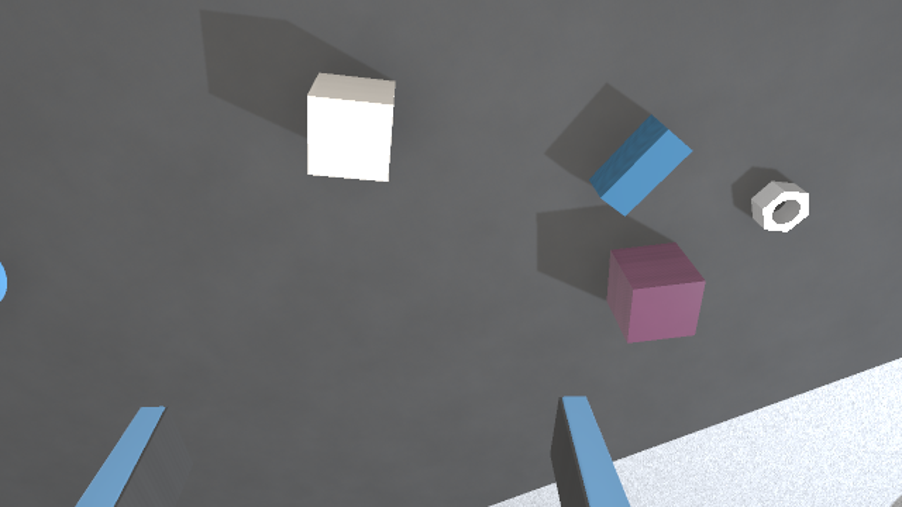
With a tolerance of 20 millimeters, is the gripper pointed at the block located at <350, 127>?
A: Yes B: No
B

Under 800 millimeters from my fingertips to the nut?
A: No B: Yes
B

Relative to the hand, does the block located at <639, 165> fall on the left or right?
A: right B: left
A

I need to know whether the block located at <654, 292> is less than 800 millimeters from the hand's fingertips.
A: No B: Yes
B

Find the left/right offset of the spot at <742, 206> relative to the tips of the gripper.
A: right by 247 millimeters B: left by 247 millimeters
A

